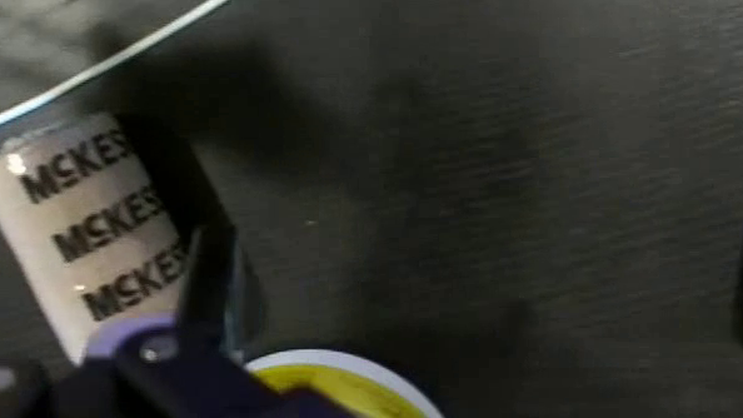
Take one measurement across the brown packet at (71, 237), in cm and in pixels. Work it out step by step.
Physical span ≈ 5.1 cm
Edge pixels: (19, 265), (158, 192)
Apparent span = √((158 − 19)² + (265 − 192)²) = 157 px
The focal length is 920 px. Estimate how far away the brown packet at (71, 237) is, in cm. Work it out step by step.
Depth = focal length × physical span / apparent span = 920 × 5.1 / 157 = 29.9 cm
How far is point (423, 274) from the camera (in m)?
0.329
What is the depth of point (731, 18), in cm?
29.7
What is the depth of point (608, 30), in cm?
30.4
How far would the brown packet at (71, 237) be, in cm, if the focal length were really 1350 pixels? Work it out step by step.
Depth = focal length × physical span / apparent span = 1350 × 5.1 / 157 = 43.9 cm
